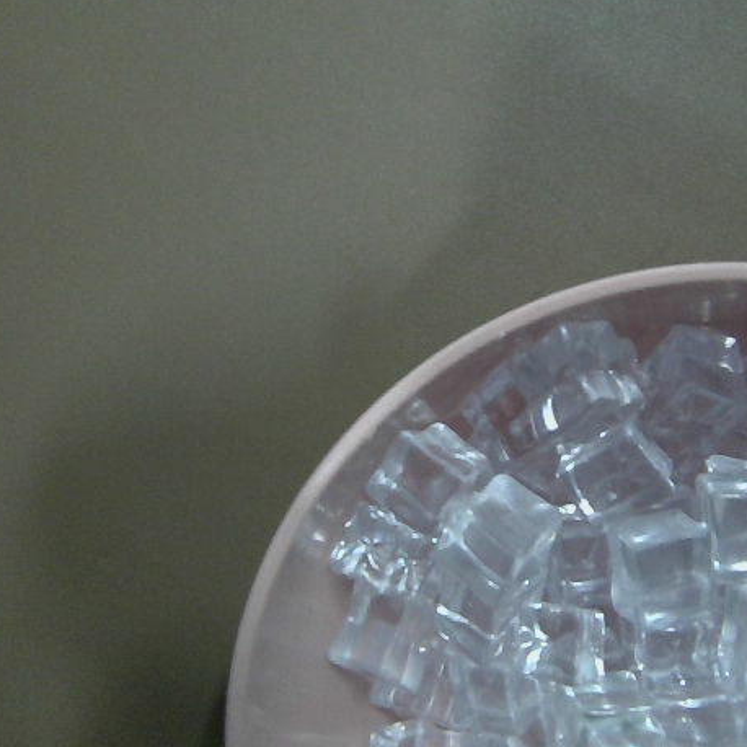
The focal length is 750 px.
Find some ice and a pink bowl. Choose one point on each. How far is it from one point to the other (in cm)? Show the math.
Ice: pixel (428, 467), depth: about 19.1 cm
Pink bowl: pixel (297, 711), depth: about 18.8 cm
Gap in the image plane: about 6.9 cm
Depth gap = 19.1 - 18.8 = 0.3 cm
Straight-line distance = sqrt(gap in the image plane^2 + depth gap^2) = sqrt(6.9^2 + 0.3^2) = 6.9 cm
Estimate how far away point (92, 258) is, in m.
0.24
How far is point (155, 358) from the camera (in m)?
0.24
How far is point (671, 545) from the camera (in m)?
0.19
